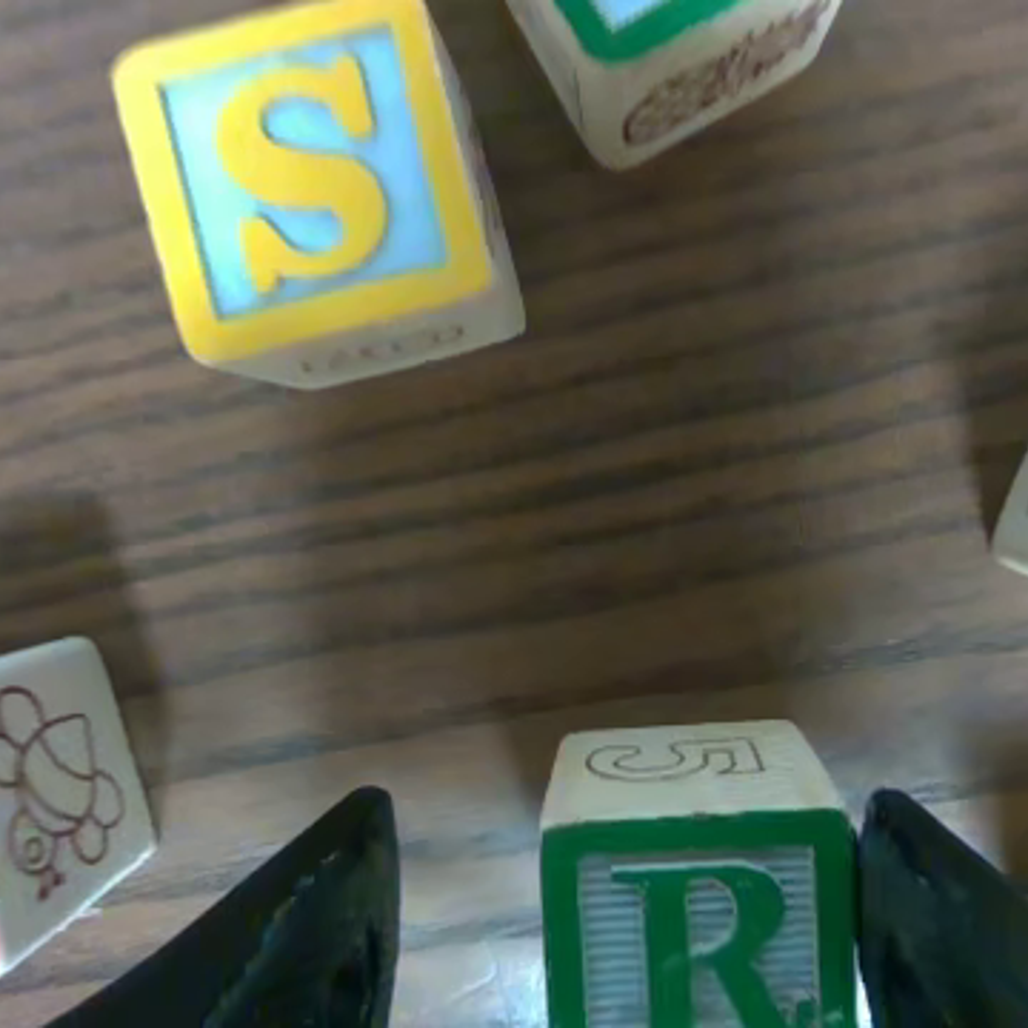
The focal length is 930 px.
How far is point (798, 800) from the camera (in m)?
0.088
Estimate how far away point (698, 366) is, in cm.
11.5
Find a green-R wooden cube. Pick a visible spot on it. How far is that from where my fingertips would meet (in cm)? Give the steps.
Where the fingertips would meet: at (608, 844), depth ≈ 9.5 cm
Green-R wooden cube: at (698, 829), depth ≈ 8.6 cm
Ahead = object depth − fingertip depth = 8.6 − 9.5 = -0.9 cm
Right of the fingertips ≈ 0.8 cm
Down from the fingertips ≈ -0.5 cm
Total distance = √(ahead² + right² + down²) = √((-0.9)² + 0.8² + (-0.5)²) = 1.3 cm
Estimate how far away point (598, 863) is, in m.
0.086
